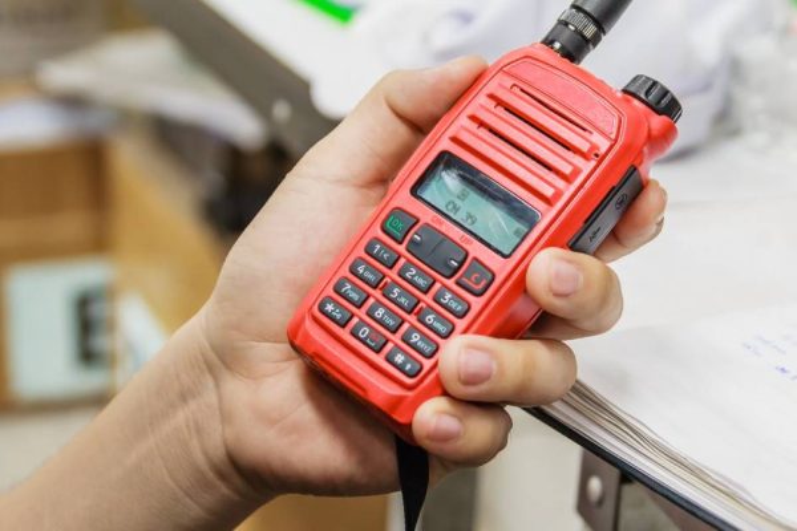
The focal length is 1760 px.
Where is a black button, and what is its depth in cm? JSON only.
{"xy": [609, 214], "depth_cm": 48.1}
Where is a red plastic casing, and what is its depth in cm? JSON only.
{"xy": [554, 187], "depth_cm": 47.9}
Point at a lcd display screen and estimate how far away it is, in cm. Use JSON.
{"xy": [477, 203], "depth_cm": 49.1}
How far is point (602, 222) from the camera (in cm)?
48.1
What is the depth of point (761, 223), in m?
0.599
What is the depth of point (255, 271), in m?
0.547
